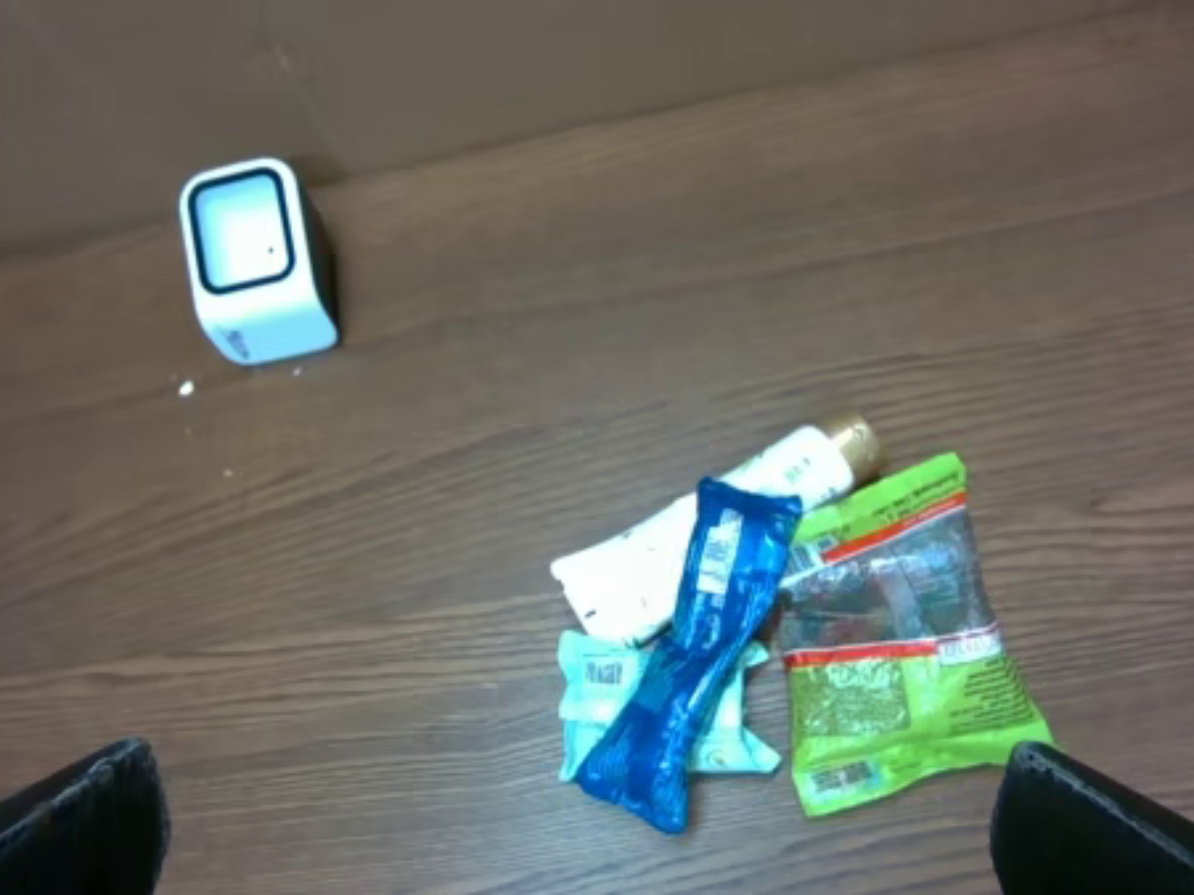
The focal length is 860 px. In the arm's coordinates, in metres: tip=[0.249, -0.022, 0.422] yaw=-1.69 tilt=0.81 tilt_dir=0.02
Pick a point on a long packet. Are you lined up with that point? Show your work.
Long packet: pixel (694, 650)
Spot straight below the gripper: (681, 802)
Offset right in the picture ≈ 0.010 m
Offset up in the picture ≈ 0.079 m
Picture right, in the arm's axes = (cos(yaw), sin(yaw)) = (cos(-1.69), sin(-1.69)) = (-0.119, -0.993)
Picture up, in the arm's axes = (-sin(yaw), cos(yaw)) = (0.993, -0.119)
Move = offset right × picture right + offset up × picture up = 0.010 × (-0.119, -0.993) + 0.079 × (0.993, -0.119) = (0.077, -0.019) m
New position = tip + move = (0.249, -0.022) + (0.077, -0.019) = (0.326, -0.041) m
Length of the move = √(0.077² + (-0.019)²) = 0.079 m
Lined up (within 0.02 m)? 0.079 ≥ 0.02, so no
